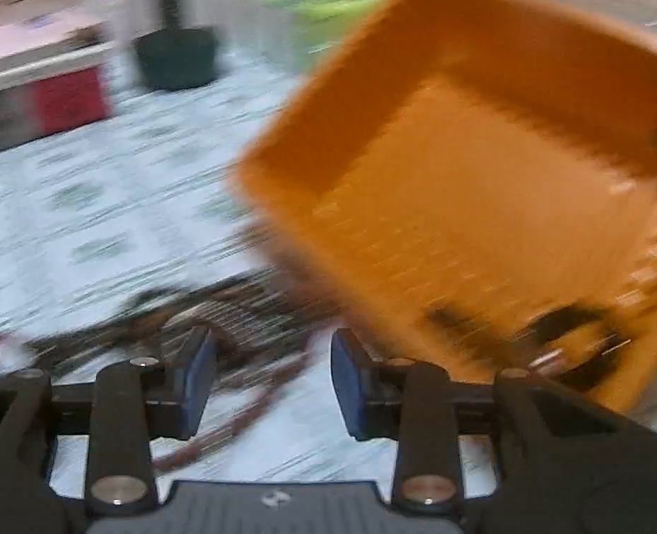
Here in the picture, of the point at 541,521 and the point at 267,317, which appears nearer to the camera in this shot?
the point at 541,521

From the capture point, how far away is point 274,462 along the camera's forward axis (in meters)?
0.213

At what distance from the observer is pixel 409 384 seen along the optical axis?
0.096m

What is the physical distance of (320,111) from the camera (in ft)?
1.092

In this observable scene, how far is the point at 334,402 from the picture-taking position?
0.787ft

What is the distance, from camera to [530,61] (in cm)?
29.2

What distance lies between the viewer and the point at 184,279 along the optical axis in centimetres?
31.1

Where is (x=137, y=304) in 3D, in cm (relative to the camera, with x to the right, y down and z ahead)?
(-10.2, 2.1, 27.0)

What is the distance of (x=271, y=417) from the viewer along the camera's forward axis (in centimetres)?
23.2

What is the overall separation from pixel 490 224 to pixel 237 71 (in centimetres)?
43.8

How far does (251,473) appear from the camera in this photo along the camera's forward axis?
8.18 inches

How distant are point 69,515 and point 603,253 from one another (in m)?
0.272

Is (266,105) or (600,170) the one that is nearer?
(600,170)

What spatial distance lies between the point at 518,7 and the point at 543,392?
10.30 inches

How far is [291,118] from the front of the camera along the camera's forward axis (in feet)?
1.067

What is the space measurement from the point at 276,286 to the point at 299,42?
0.395 metres

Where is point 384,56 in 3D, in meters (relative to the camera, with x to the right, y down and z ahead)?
(0.040, -0.142, 0.338)

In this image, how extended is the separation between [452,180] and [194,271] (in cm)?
17.0

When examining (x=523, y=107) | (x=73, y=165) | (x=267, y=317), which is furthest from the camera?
(x=73, y=165)

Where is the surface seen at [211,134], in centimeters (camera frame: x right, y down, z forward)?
(-10.7, -12.2, 46.5)

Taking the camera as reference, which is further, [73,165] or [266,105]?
[266,105]

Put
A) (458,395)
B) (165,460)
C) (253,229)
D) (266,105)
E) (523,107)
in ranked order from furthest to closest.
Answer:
(266,105) → (253,229) → (523,107) → (165,460) → (458,395)

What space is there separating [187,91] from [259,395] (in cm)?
43.9
